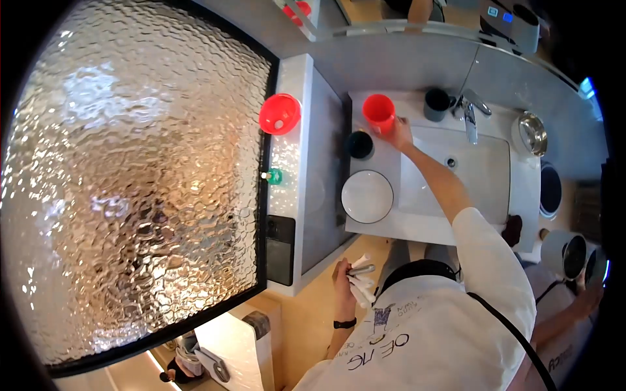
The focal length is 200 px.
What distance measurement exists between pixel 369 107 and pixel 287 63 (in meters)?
0.246

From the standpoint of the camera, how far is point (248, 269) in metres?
0.451

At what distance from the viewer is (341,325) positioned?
1.465 feet

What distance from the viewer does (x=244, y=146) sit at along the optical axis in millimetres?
400

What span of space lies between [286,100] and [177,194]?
11.92 inches

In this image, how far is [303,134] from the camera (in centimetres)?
42.8

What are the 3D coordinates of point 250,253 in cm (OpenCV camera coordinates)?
(-13.3, 10.6, 45.2)

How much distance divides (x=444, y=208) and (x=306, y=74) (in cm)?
44.5

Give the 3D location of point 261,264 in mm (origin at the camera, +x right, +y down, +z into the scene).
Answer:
(-113, 142, 480)

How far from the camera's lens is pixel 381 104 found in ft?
1.506

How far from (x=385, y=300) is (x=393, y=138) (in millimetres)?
451

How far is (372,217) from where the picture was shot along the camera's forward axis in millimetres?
646

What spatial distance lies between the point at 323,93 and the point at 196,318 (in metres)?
0.682

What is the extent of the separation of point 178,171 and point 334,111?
21.40 inches

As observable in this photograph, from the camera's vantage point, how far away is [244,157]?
0.402 meters

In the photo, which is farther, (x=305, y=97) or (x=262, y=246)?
(x=262, y=246)

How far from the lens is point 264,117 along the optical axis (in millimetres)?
412

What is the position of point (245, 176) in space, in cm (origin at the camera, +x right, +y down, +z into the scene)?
(-13.2, -6.8, 41.3)

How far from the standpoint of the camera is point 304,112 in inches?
16.56
